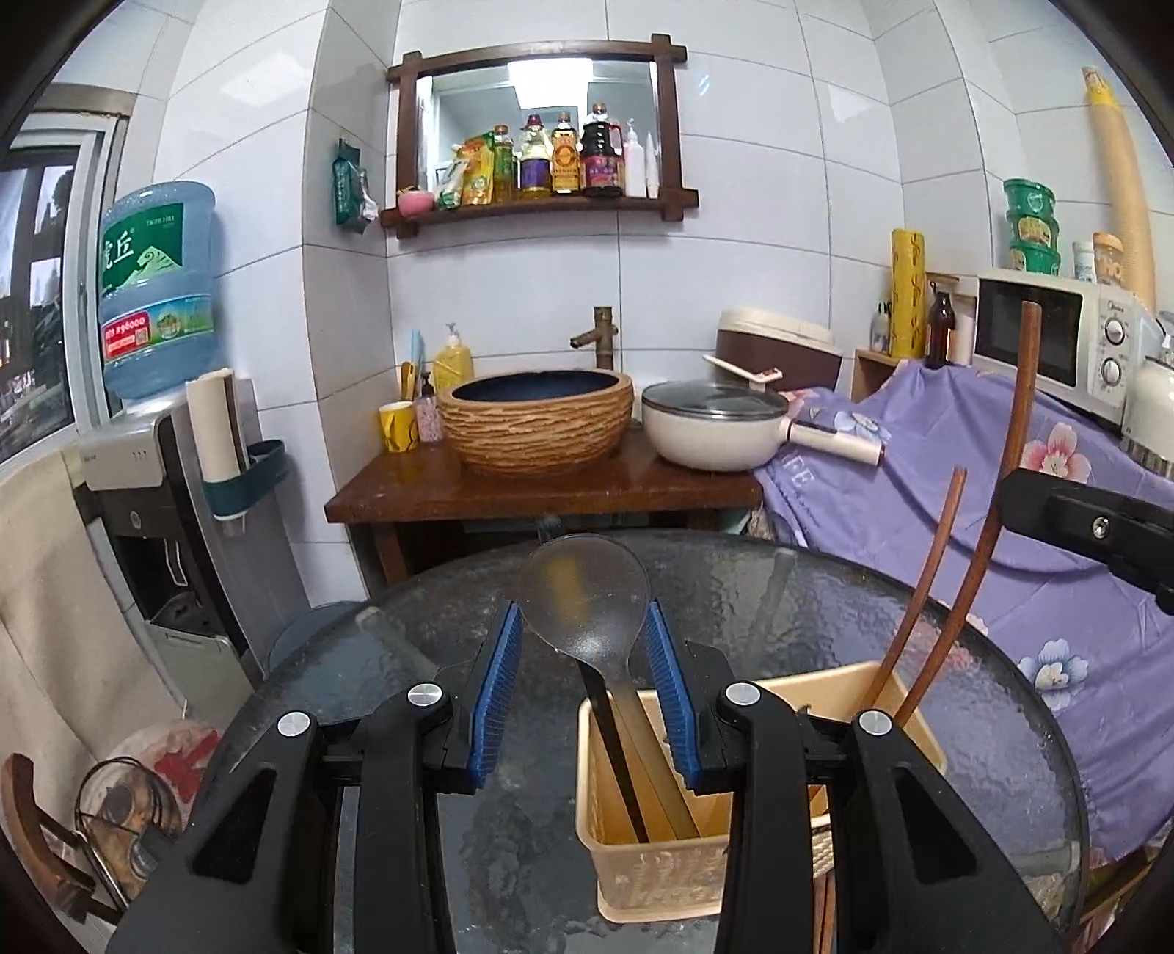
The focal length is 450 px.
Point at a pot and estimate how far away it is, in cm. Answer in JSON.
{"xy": [712, 434], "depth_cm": 72.5}
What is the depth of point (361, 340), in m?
0.88
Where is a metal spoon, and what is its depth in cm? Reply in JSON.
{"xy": [585, 596], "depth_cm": 11.6}
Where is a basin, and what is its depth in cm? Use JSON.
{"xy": [540, 419], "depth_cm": 72.1}
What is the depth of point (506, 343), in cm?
108.1
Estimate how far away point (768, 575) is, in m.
0.50
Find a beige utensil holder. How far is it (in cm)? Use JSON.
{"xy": [646, 874], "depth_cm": 12.3}
